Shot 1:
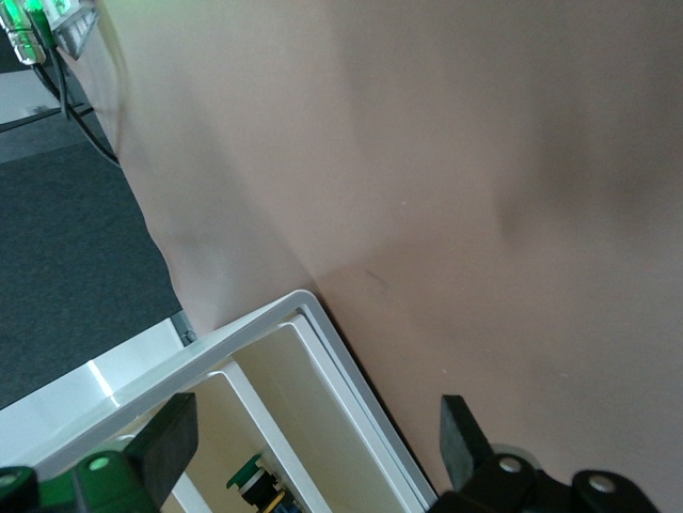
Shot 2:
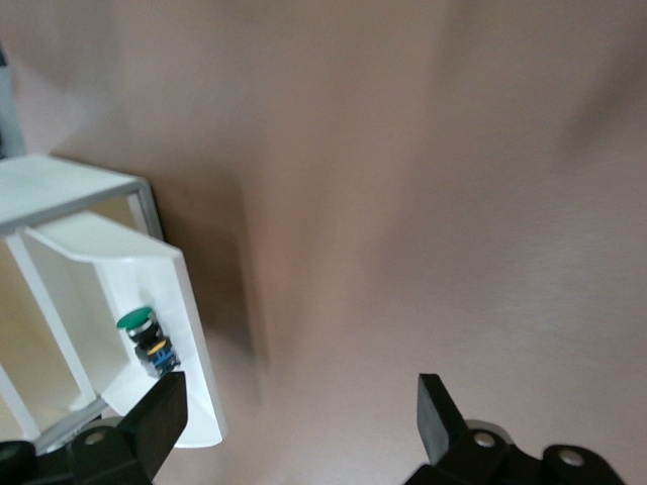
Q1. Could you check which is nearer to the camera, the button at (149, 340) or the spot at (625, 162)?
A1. spot at (625, 162)

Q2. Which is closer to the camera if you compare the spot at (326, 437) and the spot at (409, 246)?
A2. spot at (409, 246)

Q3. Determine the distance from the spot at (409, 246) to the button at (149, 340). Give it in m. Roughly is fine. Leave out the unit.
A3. 0.31

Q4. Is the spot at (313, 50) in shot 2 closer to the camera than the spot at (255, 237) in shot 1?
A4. Yep

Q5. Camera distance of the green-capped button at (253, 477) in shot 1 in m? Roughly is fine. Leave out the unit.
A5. 0.38

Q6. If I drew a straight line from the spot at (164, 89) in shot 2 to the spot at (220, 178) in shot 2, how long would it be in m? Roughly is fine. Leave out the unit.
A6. 0.11

